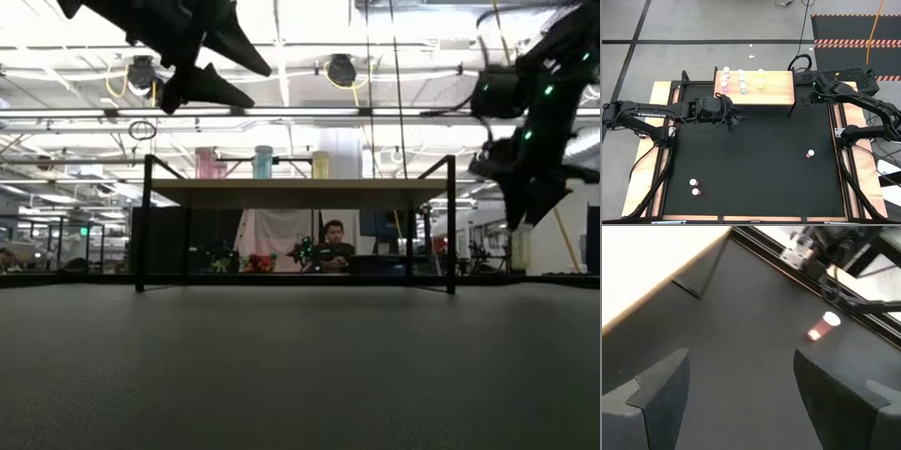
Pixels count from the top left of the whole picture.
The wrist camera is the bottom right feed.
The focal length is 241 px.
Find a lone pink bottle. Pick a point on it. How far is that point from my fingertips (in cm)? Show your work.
Where the fingertips would meet: at (740, 360), depth ~ 11.0 cm
Lone pink bottle: at (821, 328), depth ~ 44.8 cm
Forward = object depth - fingertip depth = 44.8 - 11.0 = 33.8 cm
Right of the fingertips ~ 18.4 cm
Down from the fingertips ~ -0.2 cm
Straight-line distance = sqrt(forward**2 + right**2 + down**2) = sqrt(33.8**2 + 18.4**2 + (-0.2)**2) = 38.5 cm
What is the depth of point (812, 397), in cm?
8.8
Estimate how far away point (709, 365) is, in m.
0.358
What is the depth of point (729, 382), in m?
0.351
